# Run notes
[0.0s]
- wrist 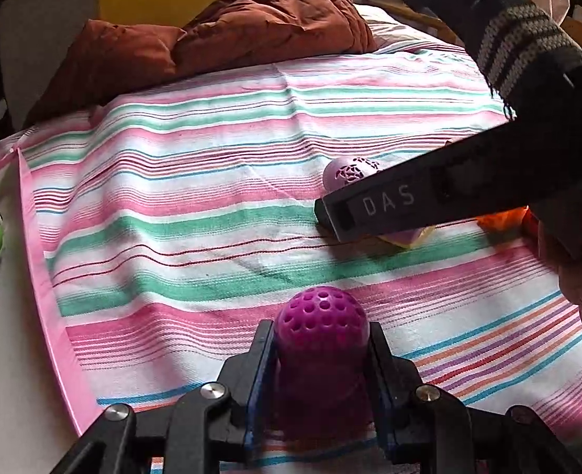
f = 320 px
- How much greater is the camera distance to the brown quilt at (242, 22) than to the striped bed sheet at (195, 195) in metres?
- Compared with the striped bed sheet at (195, 195), the brown quilt at (242, 22) is farther from the lens by 0.144 m.
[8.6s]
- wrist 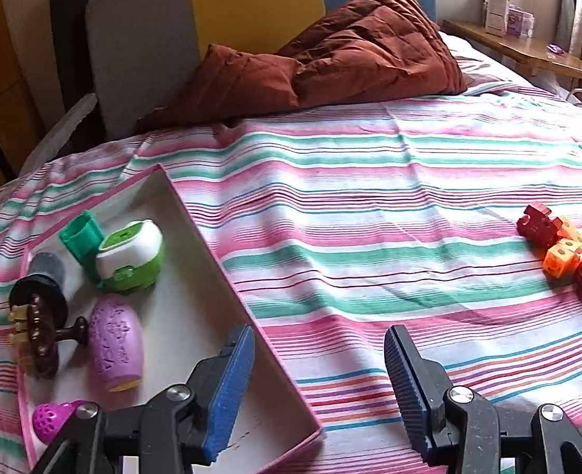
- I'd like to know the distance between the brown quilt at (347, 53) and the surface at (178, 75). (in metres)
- The real-world distance between the brown quilt at (347, 53) and the surface at (178, 75) is approximately 0.652 m.
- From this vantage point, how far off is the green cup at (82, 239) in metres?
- The green cup at (82, 239) appears at a camera distance of 0.222 m.
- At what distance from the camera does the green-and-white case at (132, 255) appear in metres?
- From where the picture was taken, the green-and-white case at (132, 255) is about 0.205 m away.
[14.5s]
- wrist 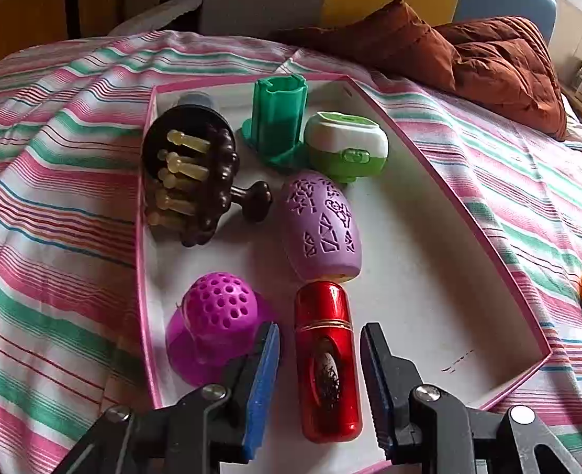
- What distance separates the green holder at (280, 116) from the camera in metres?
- The camera's distance to the green holder at (280, 116) comes out to 0.208 m.
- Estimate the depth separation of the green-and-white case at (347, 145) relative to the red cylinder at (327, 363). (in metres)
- The camera's distance to the green-and-white case at (347, 145) is greater than its distance to the red cylinder at (327, 363) by 0.070 m.
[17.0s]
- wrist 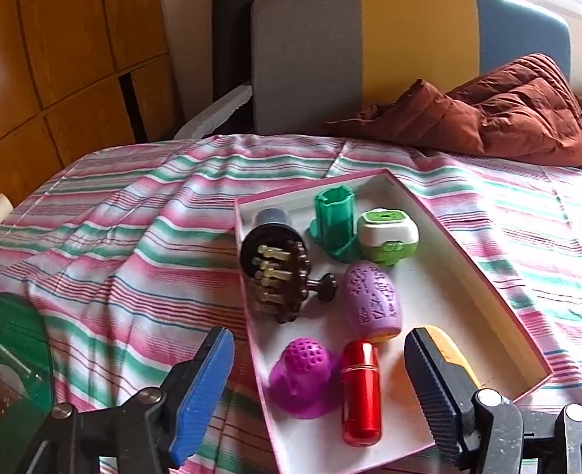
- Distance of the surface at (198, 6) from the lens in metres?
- Seen from the camera, the surface at (198, 6) lies at a depth of 1.117 m.
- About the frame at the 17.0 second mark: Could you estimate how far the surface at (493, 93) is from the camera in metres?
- Looking through the camera, the surface at (493, 93) is about 0.569 m away.
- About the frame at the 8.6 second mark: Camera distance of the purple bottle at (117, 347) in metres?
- The camera is separated from the purple bottle at (117, 347) by 0.177 m.
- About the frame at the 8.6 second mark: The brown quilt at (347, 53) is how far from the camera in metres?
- The estimated depth of the brown quilt at (347, 53) from the camera is 0.413 m.
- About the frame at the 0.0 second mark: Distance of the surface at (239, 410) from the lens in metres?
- From where the picture was taken, the surface at (239, 410) is about 0.072 m away.
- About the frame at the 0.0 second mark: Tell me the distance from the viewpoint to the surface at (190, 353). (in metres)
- The camera depth at the surface at (190, 353) is 0.116 m.
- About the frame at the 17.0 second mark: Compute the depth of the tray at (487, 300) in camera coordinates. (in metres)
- Relative to the camera, the tray at (487, 300) sits at a depth of 0.223 m.
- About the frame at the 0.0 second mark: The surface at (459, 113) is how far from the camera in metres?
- The surface at (459, 113) has a depth from the camera of 0.297 m.
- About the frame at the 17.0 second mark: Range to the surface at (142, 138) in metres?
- Relative to the camera, the surface at (142, 138) sits at a depth of 1.178 m.
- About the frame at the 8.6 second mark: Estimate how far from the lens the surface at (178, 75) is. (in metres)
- The surface at (178, 75) has a depth from the camera of 0.851 m.
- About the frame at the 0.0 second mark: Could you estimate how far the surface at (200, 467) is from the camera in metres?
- From where the picture was taken, the surface at (200, 467) is about 0.050 m away.
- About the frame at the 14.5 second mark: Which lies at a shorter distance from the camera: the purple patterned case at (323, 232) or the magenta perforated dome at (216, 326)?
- Between the purple patterned case at (323, 232) and the magenta perforated dome at (216, 326), the one that comes first in depth is the magenta perforated dome.
